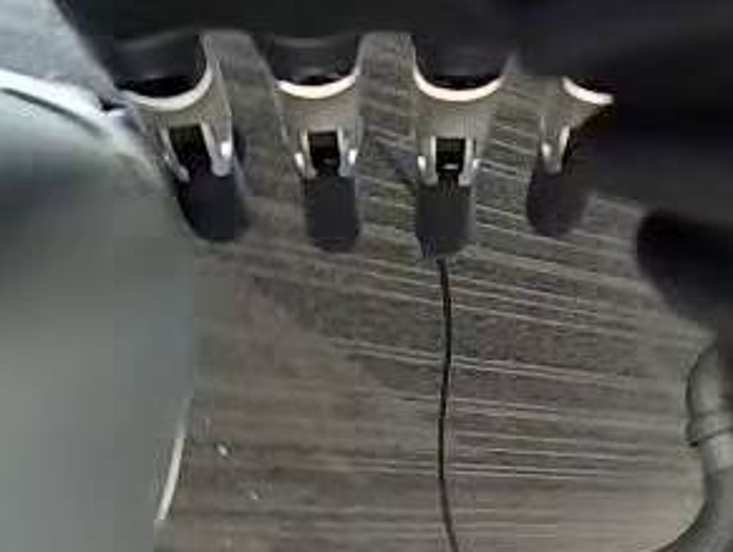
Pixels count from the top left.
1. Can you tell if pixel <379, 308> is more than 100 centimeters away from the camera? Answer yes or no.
no
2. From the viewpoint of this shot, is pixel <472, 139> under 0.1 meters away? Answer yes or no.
no
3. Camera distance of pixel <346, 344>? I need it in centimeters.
about 65.0 centimeters
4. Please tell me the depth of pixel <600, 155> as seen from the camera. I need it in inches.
about 2.8 inches
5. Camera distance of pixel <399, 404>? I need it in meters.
about 0.671 meters
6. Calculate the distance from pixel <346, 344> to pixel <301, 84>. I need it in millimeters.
about 517 millimeters
